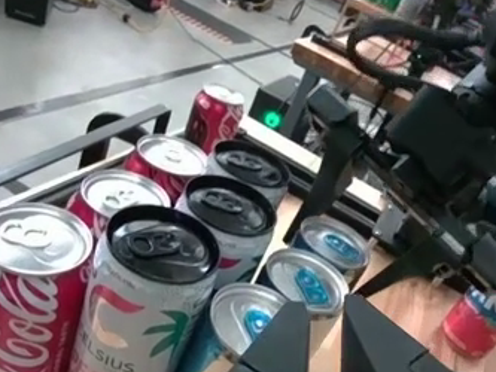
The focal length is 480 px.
1. Horizontally speaking, is the blue-tabbed silver can located at (325,237) right of the tool tip? Reply YES or NO.
YES.
2. What is the current distance between the fingertips and the blue pull-tab located at (309,281) in centimetres? No need to be exact.
16
3. In the direction the gripper is pointing, how far off is the blue-tabbed silver can located at (325,237) in centimetres? No need to be exact.
20
